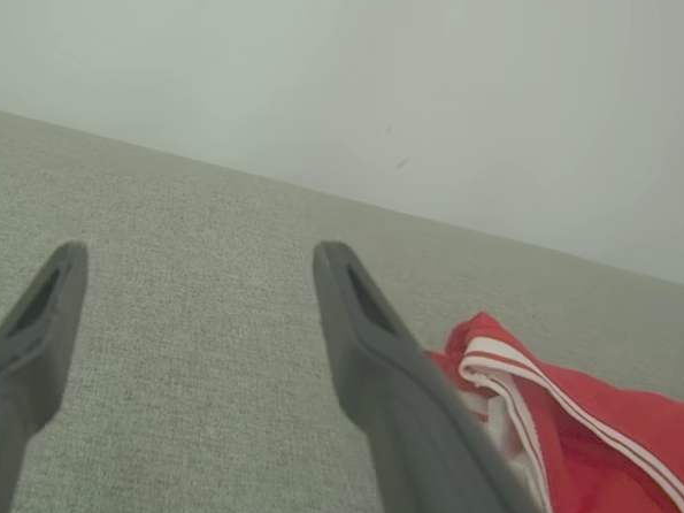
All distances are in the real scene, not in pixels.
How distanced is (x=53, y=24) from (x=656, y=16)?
0.63 m

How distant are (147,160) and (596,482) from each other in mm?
341

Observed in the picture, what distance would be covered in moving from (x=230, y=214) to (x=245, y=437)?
7.29 inches

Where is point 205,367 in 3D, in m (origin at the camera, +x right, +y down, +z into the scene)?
(-0.061, 0.051, 0.247)

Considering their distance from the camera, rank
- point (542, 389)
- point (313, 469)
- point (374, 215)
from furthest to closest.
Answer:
point (374, 215) > point (542, 389) > point (313, 469)

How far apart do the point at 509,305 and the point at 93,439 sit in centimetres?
30.9

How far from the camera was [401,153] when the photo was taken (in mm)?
677

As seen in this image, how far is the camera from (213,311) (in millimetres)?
279

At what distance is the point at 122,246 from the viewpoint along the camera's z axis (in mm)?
294

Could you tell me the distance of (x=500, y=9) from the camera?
619 mm

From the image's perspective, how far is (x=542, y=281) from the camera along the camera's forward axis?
0.50 metres

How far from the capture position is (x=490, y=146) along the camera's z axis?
2.293 feet

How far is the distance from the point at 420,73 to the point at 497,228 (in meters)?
0.23

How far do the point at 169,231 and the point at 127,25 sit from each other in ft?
1.05

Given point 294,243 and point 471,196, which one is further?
point 471,196

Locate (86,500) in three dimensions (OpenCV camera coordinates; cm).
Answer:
(-8.7, 8.6, 17.9)

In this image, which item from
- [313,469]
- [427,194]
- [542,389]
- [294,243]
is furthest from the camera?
[427,194]

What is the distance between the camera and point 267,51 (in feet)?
1.90

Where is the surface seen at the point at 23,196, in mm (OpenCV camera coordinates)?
(-187, -36, 298)

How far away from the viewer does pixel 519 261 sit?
52.3 centimetres

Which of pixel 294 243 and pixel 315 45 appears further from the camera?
pixel 315 45

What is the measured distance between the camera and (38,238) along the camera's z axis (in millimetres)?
271
